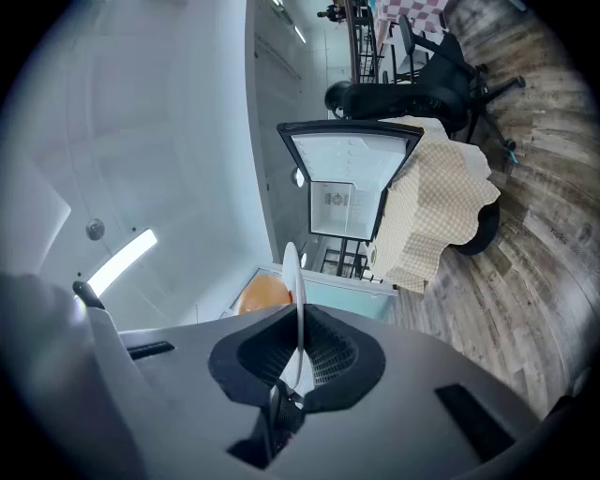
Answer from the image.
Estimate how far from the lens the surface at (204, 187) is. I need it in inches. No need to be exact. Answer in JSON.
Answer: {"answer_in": 84}
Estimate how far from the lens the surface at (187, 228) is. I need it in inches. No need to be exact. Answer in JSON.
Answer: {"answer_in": 84}
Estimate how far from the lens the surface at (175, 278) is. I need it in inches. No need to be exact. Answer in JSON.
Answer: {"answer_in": 78}
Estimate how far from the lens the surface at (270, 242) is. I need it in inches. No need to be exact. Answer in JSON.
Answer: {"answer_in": 96}
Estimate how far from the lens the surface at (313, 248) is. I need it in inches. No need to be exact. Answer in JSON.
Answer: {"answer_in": 215}
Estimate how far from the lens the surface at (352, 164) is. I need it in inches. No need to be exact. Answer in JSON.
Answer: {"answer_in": 22}
